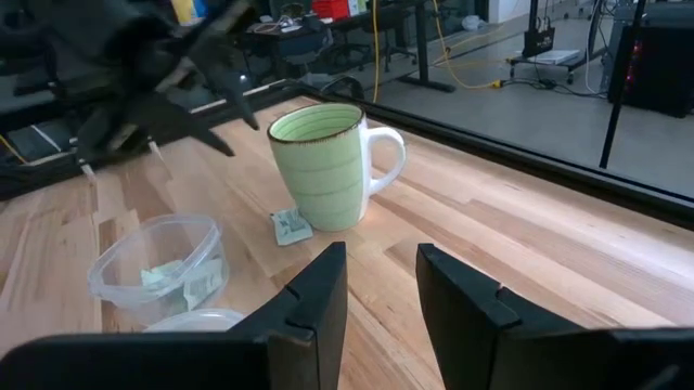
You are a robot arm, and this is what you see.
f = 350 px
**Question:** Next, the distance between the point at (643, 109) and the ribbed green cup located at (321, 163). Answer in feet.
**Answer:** 9.7

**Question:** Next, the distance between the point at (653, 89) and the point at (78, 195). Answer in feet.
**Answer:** 10.1

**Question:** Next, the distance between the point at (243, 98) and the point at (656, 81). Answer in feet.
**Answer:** 9.6

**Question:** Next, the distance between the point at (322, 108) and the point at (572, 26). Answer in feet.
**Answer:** 15.4

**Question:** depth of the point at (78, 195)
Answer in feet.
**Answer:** 1.7

